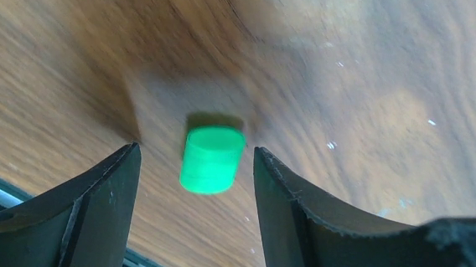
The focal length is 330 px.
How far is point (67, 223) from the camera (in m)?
0.074
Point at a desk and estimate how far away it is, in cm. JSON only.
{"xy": [342, 23], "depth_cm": 11.5}
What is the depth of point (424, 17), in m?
0.114
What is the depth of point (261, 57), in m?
0.123
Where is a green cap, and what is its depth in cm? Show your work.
Pixel: (210, 161)
Endpoints: (206, 194), (218, 126)
Apparent size = √((218 − 206)² + (194 − 126)²) = 69 px
Actual size ≈ 3.1 cm
Depth = focal length × actual size / apparent size = 330 × 3.1 / 69 = 14.8 cm
